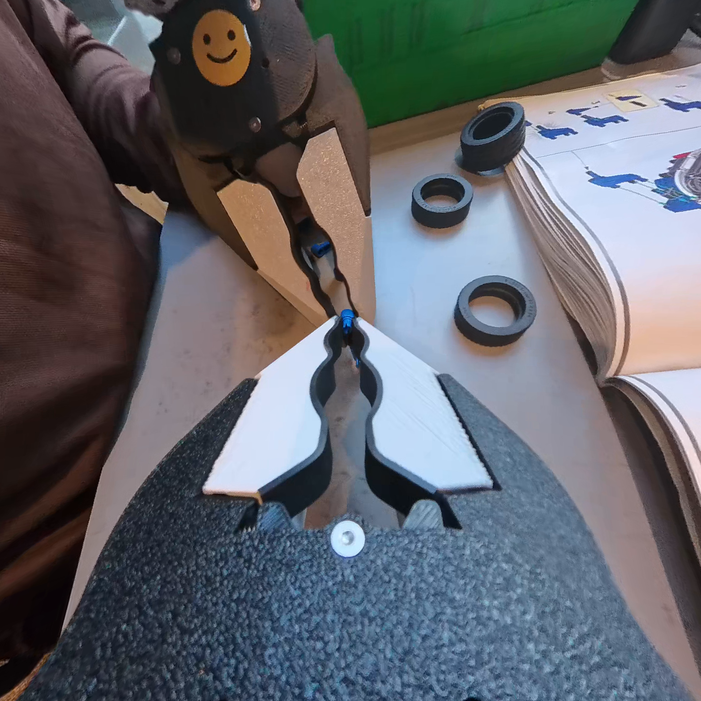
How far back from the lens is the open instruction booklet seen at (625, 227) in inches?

6.1 inches

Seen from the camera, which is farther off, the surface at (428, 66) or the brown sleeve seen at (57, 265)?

The surface at (428, 66)

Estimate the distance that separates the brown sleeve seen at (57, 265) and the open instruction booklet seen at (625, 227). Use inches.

12.2 inches

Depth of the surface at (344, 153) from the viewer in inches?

5.4 inches

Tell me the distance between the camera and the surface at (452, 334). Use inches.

7.1 inches

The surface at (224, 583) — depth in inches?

1.8 inches

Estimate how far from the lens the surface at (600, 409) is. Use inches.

5.9 inches

